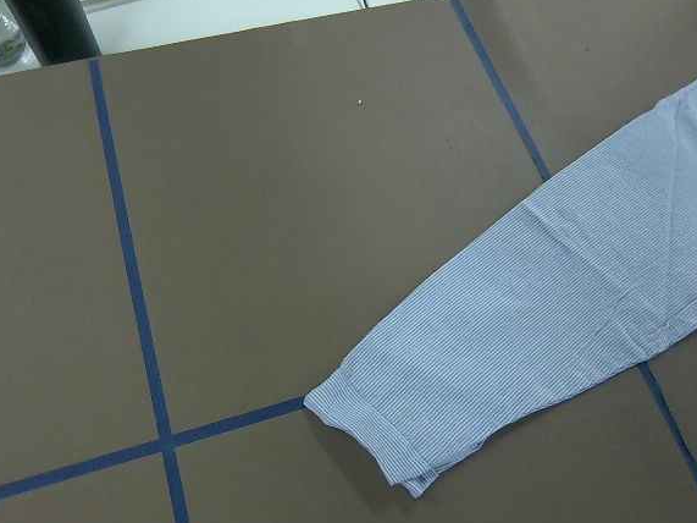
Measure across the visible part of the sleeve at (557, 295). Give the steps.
True span ~ 16.9 cm
Opposite edges: (503, 216), (612, 374)
Span in the image = sqrt((612 - 503)**2 + (374 - 216)**2) = 192 px
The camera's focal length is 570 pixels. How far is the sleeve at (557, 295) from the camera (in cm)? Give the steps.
Distance from the camera = focal length * true span / span in the image = 570 * 16.9 / 192 = 50.2 cm
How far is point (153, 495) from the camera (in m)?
0.427
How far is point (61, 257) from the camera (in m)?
0.494
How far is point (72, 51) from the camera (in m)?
0.640
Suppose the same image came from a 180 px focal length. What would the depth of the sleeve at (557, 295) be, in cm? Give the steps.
Distance from the camera = focal length * true span / span in the image = 180 * 16.9 / 192 = 15.8 cm
